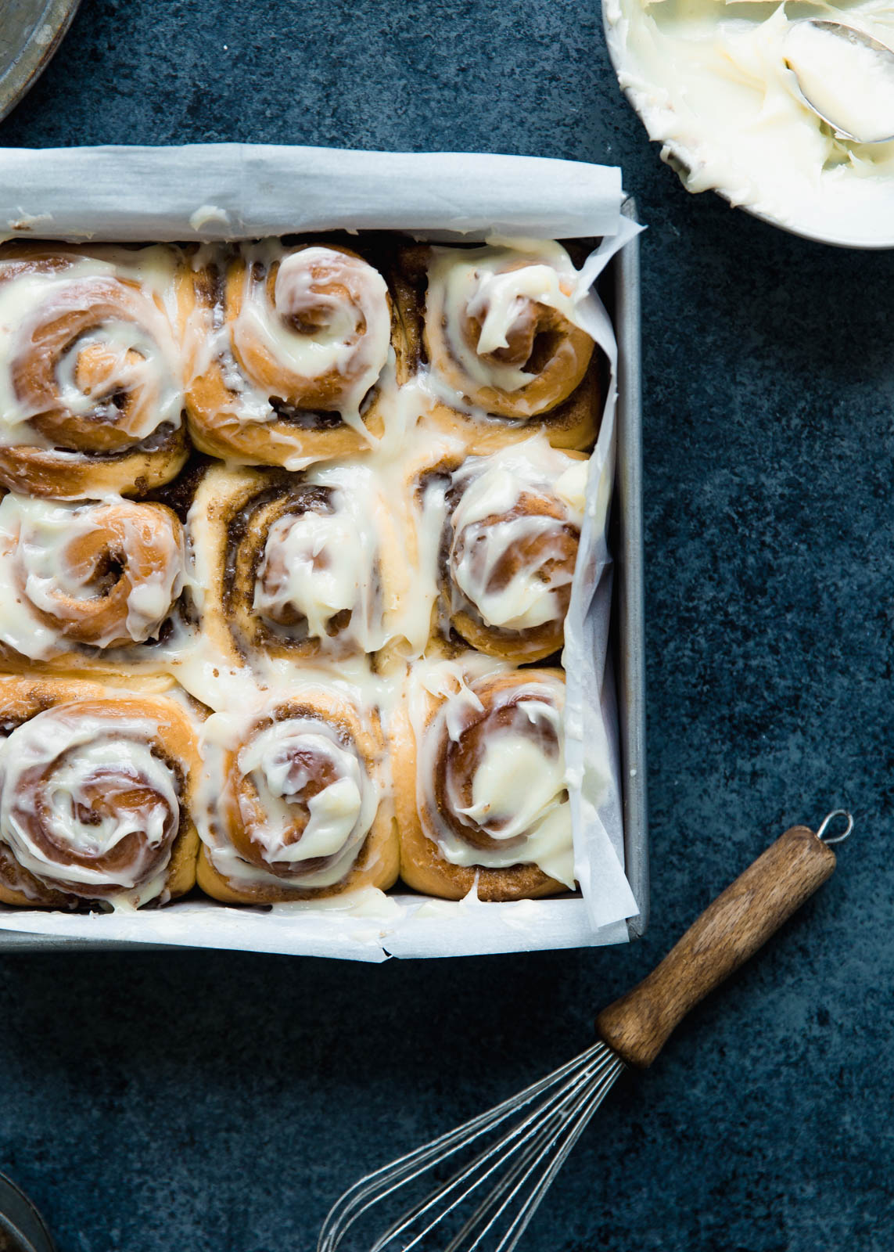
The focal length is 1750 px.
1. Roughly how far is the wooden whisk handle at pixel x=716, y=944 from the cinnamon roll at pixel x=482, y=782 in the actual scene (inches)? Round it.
~5 in
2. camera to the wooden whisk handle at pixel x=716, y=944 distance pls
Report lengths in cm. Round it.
~62 cm
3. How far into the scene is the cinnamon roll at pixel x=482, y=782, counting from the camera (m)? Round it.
~0.56 m
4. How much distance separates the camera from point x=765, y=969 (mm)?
~647 mm
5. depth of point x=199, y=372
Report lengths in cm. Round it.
~56 cm
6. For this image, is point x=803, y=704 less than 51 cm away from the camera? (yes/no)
No
